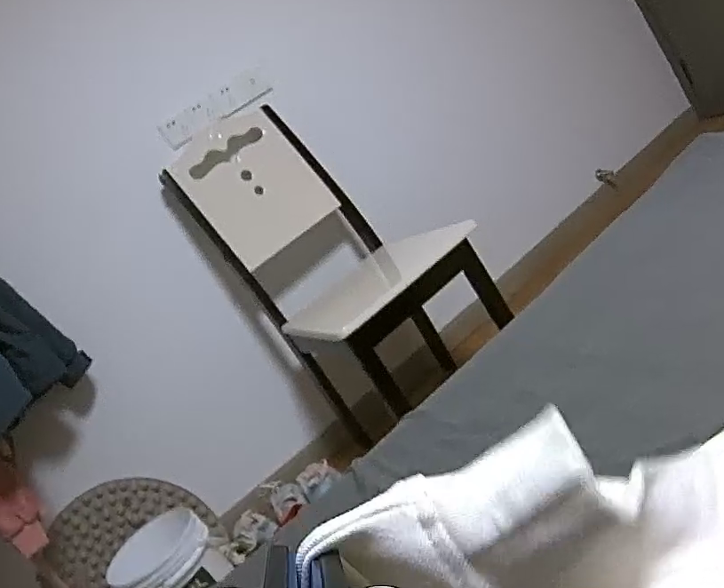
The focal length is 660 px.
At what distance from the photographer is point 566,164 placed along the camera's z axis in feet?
7.728

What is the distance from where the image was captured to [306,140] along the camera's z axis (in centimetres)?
190.7

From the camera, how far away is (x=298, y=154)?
1818 millimetres

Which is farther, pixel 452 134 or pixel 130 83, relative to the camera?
pixel 452 134

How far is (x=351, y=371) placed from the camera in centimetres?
184.4

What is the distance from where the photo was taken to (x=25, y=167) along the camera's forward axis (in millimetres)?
1556

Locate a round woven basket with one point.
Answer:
(133, 523)

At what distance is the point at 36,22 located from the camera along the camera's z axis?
1.574 metres

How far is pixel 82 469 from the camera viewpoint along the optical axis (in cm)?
158.9

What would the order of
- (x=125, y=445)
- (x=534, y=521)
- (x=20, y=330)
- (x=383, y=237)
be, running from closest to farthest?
(x=534, y=521), (x=20, y=330), (x=125, y=445), (x=383, y=237)

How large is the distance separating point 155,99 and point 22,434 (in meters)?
0.962

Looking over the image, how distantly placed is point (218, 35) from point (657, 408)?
1.690 m

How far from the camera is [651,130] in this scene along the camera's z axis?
8.503ft

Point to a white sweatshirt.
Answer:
(701,549)

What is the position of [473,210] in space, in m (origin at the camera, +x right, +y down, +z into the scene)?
(0.365, -0.276, 2.159)

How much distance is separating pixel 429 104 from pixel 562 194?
0.606m

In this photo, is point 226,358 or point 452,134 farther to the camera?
point 452,134

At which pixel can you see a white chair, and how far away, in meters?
[258,201], 1.748 meters

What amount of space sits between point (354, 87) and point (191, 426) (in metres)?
1.114

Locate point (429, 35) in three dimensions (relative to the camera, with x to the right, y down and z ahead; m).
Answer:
(0.236, -0.873, 2.117)
